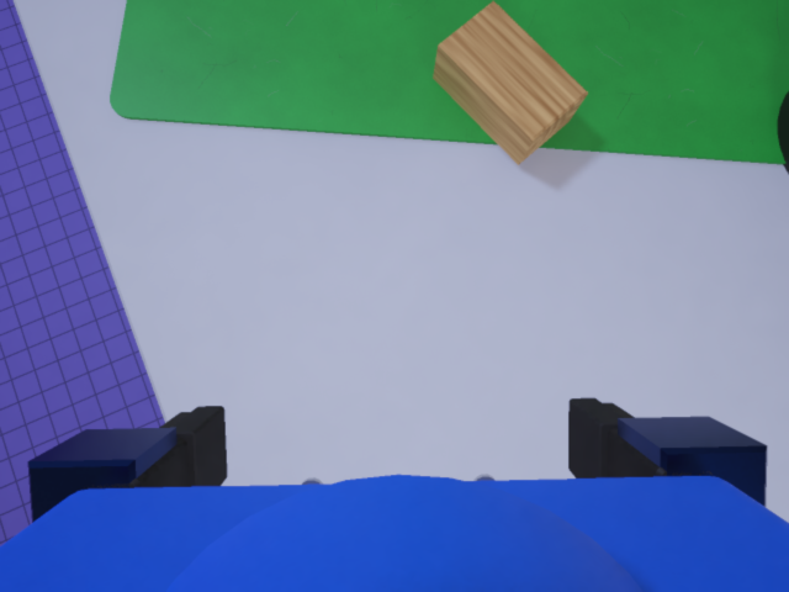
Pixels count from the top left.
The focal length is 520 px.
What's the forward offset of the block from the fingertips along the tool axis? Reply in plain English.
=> Counting only the direction the gripper points, the block is ahead of the jaw tips by 10.2 cm.
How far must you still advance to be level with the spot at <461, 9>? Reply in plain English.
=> Measured along the approach axis, the fingertips are short of the spot at <461, 9> by 14.6 cm.
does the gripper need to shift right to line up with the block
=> yep
